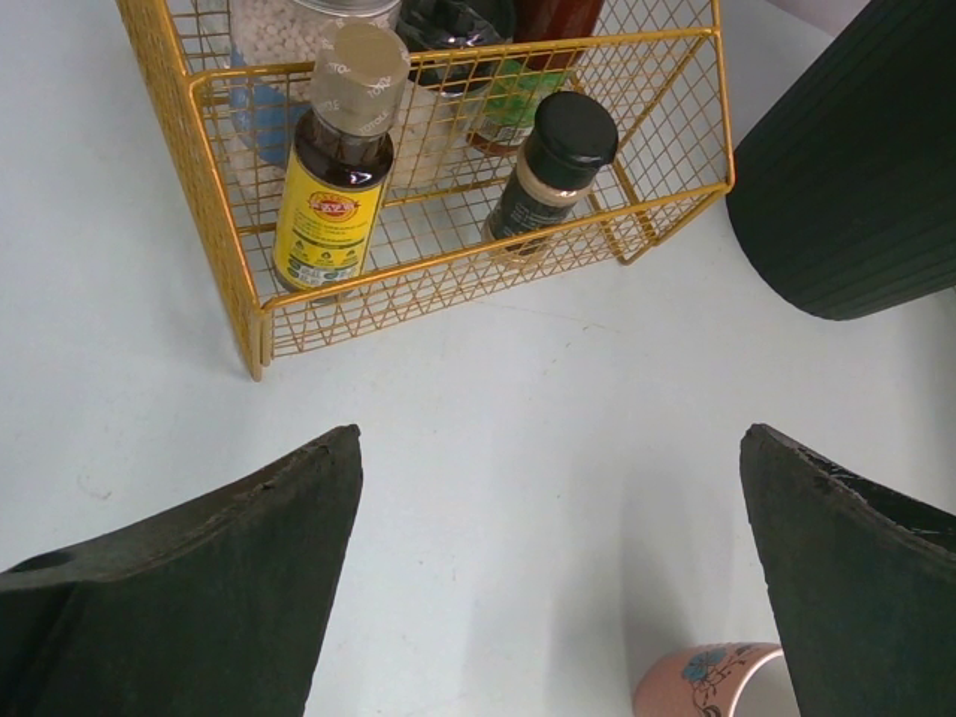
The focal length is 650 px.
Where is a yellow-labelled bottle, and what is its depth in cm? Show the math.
Pixel: (344, 148)
Endpoints: (291, 150), (388, 168)
Span in the image = √((388 − 291)² + (168 − 150)²) = 99 px
Physical span ≈ 3.5 cm
Distance from the camera = focal length × physical span ÷ span in the image = 650 × 3.5 ÷ 99 = 23.0 cm
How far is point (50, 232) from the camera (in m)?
0.322
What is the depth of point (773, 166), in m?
0.468
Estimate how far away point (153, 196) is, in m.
0.346
